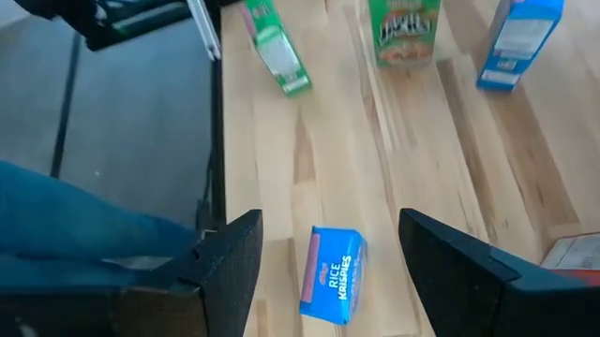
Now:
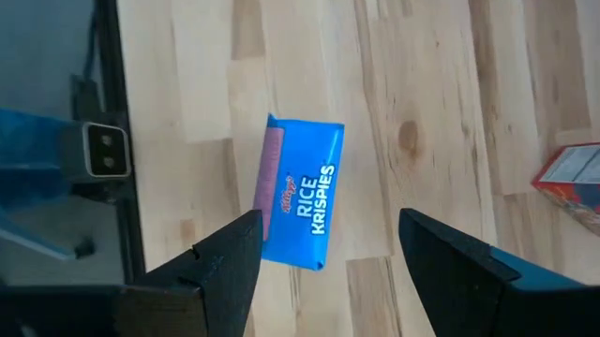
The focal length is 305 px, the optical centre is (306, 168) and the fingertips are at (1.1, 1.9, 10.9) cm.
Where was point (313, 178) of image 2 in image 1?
[338, 263]
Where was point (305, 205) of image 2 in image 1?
[333, 280]
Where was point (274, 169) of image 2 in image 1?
[314, 258]
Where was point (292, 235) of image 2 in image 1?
[326, 299]
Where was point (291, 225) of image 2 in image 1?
[325, 292]
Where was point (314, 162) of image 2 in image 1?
[338, 253]
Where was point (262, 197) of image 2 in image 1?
[308, 276]
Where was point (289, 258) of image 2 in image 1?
[325, 316]
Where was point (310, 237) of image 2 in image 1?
[337, 301]
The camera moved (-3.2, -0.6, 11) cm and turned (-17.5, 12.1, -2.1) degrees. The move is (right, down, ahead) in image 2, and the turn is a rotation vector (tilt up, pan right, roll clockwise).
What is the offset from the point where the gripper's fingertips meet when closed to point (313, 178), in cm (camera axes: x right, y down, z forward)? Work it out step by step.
Match in image 1: (338, 263)
Lens distortion: small
With the camera's turn undone = (338, 263) rotated by (17.5, -12.1, 2.1) degrees = (271, 167)
Shift in x = 271 - 313 = -42 px
Pixels from centre = 271 - 306 = -35 px
Depth = (focal length × move right - pixels from centre × move ahead) / shift = (305 × (-3.2) - (-35) × 11) / (-42) = (-976 - (-385)) / (-42) = -591 / (-42) = 14.1 cm
Right of the camera = (x - centre x) × depth / focal length = (313 - 306) × 14.1 / 305 = 0.3 cm
Down from the camera = (y - centre y) × depth / focal length = (178 - 168) × 14.1 / 305 = 0.5 cm
From the fingertips = (right, down, depth) - fingertips = (0.3, 0.5, 14.1) - (1.1, 1.9, 10.9) = (-0.8, -1.4, 3.2) cm
Between the fingers? no
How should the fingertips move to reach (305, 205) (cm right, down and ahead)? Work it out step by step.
Match in image 1: (333, 280)
Lens distortion: small
With the camera's turn undone = (333, 280) rotated by (17.5, -12.1, 2.1) degrees = (266, 182)
Shift in x = 266 - 305 = -39 px
Pixels from centre = 266 - 306 = -40 px
Depth = (focal length × move right - pixels from centre × move ahead) / shift = (305 × (-3.2) - (-40) × 11) / (-39) = (-976 - (-440)) / (-39) = -536 / (-39) = 13.7 cm
Right of the camera = (x - centre x) × depth / focal length = (305 - 306) × 13.7 / 305 = 0.0 cm
Down from the camera = (y - centre y) × depth / focal length = (205 - 168) × 13.7 / 305 = 1.7 cm
From the fingertips = (right, down, depth) - fingertips = (0.0, 1.7, 13.7) - (1.1, 1.9, 10.9) = (-1.1, -0.2, 2.8) cm
Between the fingers? no
